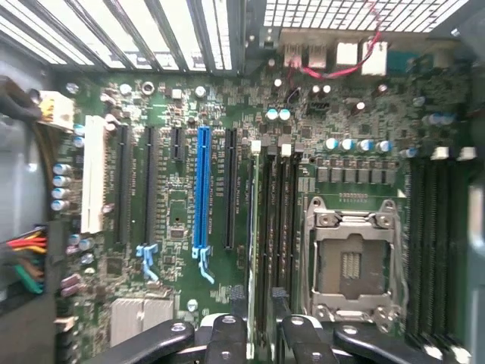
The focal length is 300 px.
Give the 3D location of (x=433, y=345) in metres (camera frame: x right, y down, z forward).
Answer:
(0.144, 0.120, 0.222)

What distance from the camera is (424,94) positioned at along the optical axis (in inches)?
9.31

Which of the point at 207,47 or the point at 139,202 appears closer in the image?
the point at 207,47

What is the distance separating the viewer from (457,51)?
0.717 feet

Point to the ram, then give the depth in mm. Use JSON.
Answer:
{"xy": [252, 227], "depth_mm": 230}

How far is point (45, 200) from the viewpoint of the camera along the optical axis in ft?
0.756

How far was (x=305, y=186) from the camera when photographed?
23.5cm

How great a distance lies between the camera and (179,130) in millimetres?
224

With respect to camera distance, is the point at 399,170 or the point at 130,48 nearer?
the point at 130,48

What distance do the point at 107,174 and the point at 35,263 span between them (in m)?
0.079

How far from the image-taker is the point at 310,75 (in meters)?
0.235

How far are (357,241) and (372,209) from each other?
0.029 m

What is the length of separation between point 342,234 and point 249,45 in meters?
0.157

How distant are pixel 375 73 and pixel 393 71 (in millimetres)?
39

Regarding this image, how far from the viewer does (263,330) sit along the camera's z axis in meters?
0.228

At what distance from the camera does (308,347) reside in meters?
0.087

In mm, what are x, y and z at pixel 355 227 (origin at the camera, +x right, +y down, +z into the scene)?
(87, 32, 227)
